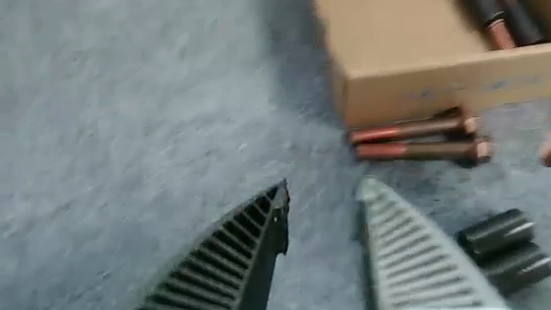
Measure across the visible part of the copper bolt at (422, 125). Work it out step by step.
Actual size ≈ 6.9 cm
Edge pixels: (357, 130), (477, 121)
Apparent size = √((477 - 357)² + (130 - 121)²) = 120 px
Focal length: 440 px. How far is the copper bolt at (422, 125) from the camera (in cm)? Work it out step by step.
Distance from the camera = focal length · actual size / apparent size = 440 · 6.9 / 120 = 25.3 cm
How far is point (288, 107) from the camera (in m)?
0.28
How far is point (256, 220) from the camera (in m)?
0.12
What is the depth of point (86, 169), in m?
0.26
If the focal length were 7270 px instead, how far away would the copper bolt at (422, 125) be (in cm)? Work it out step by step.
Distance from the camera = focal length · actual size / apparent size = 7270 · 6.9 / 120 = 418.0 cm
